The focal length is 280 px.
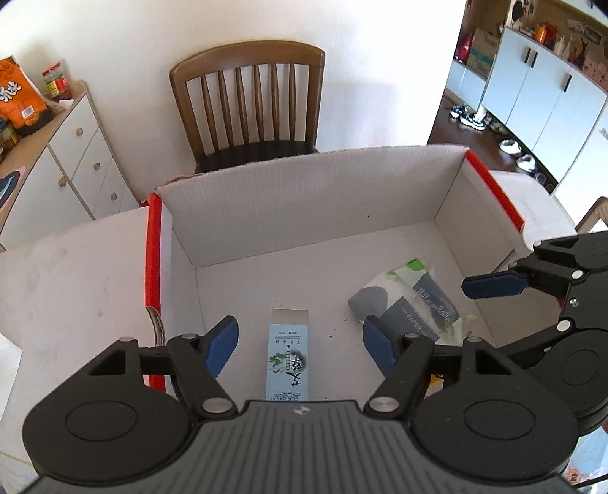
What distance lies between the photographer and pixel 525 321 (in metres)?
0.18

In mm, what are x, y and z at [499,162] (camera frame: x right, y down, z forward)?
(1287, -554, 1458)

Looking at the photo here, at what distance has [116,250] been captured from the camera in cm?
26.6

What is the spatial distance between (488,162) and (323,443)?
1.91 metres

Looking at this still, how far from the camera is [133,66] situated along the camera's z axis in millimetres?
574

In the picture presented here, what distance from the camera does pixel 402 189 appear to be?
0.24 meters

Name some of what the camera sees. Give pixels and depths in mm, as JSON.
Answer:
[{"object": "wall", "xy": [380, 68], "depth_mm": 718}, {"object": "box", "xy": [304, 205], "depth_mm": 229}]

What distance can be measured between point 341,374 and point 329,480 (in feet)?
0.61

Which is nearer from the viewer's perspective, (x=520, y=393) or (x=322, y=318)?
(x=520, y=393)

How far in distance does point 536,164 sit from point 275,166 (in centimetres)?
204.2

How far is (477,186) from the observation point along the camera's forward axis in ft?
0.75

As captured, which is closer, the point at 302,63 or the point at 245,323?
the point at 245,323

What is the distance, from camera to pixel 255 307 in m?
0.24

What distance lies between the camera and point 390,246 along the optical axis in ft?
0.90

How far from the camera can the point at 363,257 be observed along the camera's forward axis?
0.875 ft

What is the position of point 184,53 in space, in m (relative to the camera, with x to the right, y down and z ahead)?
(-0.342, -0.545, 0.599)

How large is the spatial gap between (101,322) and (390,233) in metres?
0.31

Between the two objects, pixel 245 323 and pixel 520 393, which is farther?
pixel 245 323
